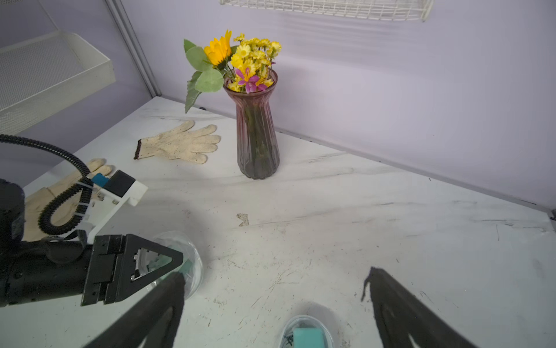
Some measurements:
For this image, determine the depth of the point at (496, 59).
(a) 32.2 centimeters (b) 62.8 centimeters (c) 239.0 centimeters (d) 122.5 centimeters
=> a
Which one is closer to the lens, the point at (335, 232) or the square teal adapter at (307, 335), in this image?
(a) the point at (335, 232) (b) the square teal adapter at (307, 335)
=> b
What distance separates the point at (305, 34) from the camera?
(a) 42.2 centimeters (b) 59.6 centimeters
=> a
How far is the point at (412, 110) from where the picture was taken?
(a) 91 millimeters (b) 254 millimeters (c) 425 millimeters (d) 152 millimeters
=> c
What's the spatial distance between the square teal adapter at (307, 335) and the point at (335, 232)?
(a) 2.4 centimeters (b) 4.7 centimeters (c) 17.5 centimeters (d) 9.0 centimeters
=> c
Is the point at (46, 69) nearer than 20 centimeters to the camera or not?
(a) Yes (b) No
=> b
